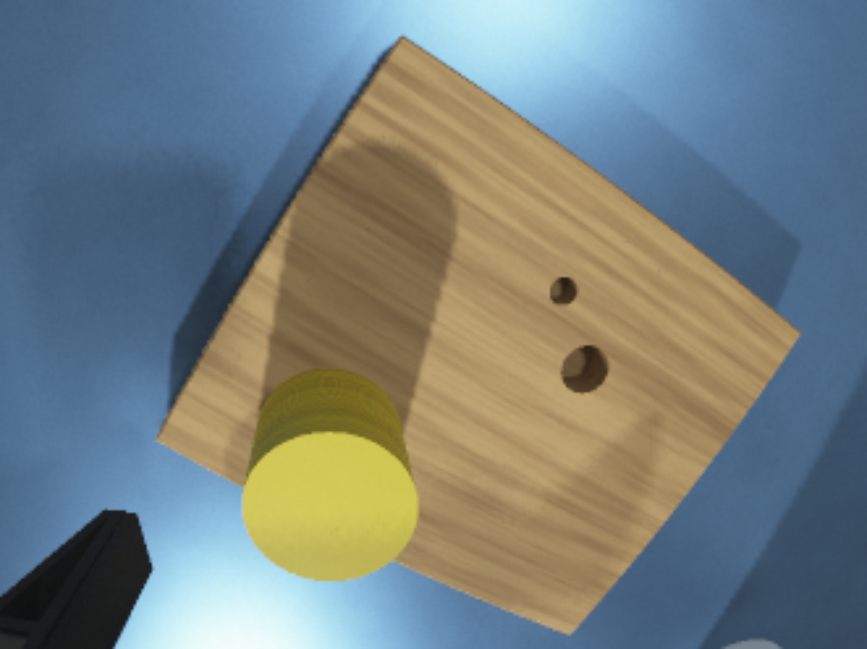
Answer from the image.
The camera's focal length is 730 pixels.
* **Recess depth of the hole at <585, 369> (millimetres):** 10
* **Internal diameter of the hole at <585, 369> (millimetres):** 10
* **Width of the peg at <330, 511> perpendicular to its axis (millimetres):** 29
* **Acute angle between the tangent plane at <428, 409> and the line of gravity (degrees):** 90
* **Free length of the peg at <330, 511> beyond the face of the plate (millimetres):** 29
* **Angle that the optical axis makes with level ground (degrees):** 71
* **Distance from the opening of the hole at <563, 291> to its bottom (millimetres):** 6
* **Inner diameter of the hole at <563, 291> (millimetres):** 6
